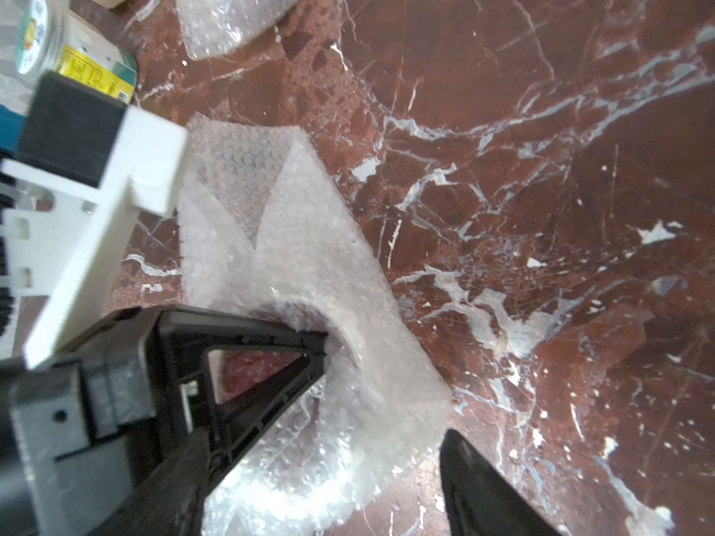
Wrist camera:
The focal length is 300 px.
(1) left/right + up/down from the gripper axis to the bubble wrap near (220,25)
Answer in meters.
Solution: The alignment correction needed for the bubble wrap near (220,25) in the gripper's own frame is 0.076 meters to the left and 0.139 meters up.
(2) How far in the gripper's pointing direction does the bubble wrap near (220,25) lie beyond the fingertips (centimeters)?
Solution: For the fingertips to be even with the bubble wrap near (220,25), the arm must advance 20.8 centimeters.
